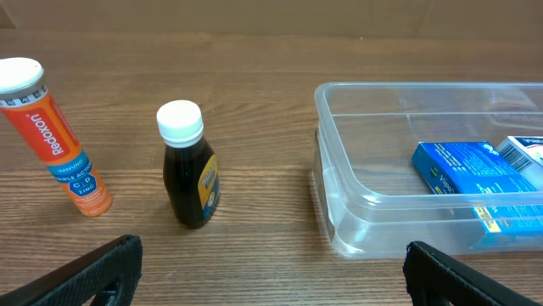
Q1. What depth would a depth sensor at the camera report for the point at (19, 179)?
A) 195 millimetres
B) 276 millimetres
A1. B

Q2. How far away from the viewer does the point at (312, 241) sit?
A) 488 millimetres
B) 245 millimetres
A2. B

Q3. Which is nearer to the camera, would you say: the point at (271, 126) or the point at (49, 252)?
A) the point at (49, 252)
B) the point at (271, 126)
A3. A

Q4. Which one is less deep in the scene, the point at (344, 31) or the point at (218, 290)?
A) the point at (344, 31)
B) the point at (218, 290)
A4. B

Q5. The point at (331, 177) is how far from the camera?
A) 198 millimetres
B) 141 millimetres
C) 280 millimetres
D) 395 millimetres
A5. A

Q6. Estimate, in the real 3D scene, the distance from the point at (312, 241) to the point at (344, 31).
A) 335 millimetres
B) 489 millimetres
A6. B

